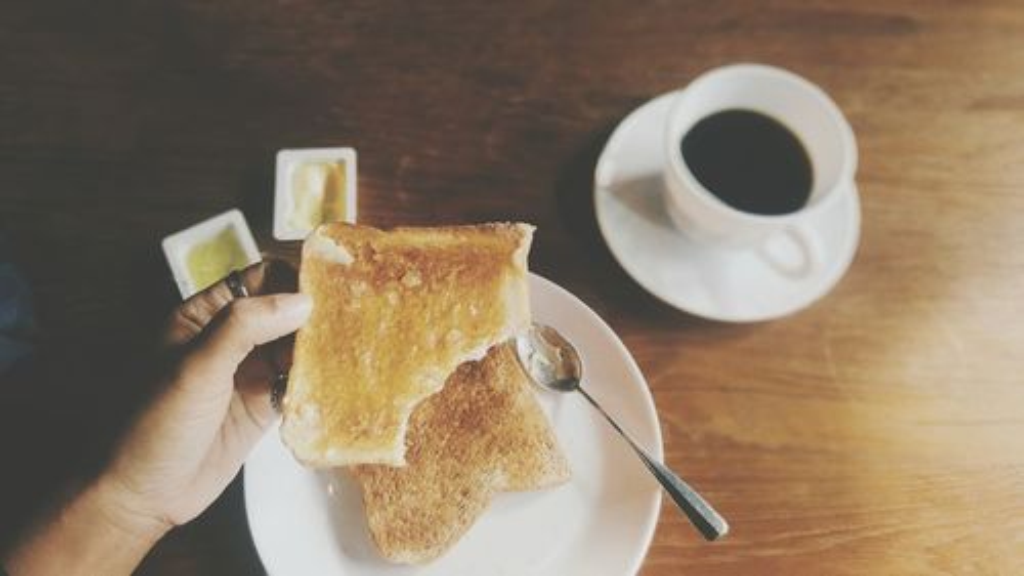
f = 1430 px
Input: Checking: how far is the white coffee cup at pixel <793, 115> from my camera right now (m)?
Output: about 0.722 m
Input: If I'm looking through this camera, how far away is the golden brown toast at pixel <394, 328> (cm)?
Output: about 67.1 cm
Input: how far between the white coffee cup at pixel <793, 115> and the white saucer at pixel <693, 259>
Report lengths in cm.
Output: about 8.9 cm
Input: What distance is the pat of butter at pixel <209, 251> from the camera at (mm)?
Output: about 731 mm
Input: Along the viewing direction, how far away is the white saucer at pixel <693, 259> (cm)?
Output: about 74.0 cm
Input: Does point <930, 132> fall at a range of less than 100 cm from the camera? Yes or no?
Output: yes
